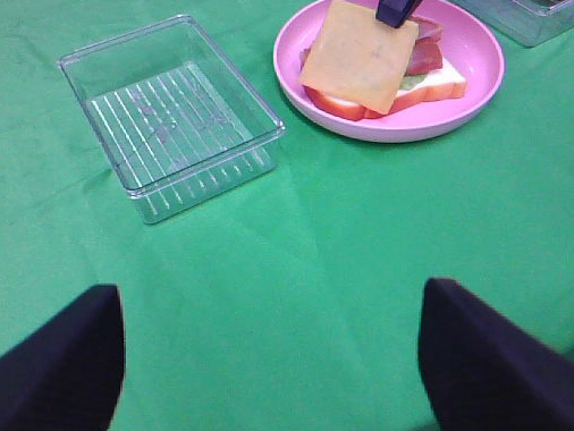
> Which has the larger depth value, the point at (81, 30) or the point at (227, 233)?
The point at (81, 30).
> What's the distance from my viewpoint to the point at (427, 428) (cm)?
About 36.2 cm.
> Range to the point at (498, 141) (cm)?
About 48.8 cm.
> Which is nearer to the camera, would you say: the point at (302, 417) or the point at (532, 412)?
The point at (532, 412).
> depth of the point at (362, 354)
In cm, please.
About 37.8 cm.
> Please compute the straight-line distance between the point at (362, 354) and the point at (427, 428). In cm, please.
About 5.6 cm.
